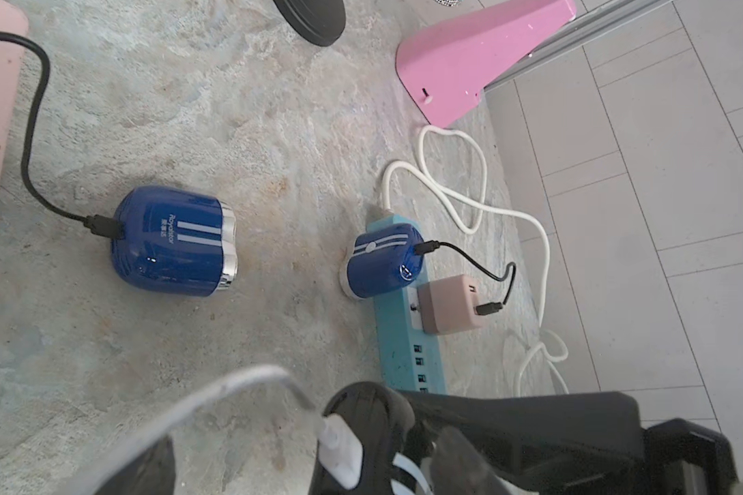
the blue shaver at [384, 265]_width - 0.05 metres
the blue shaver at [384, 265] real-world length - 0.07 metres
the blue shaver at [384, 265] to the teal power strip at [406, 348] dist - 0.08 metres
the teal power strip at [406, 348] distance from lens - 0.38 metres
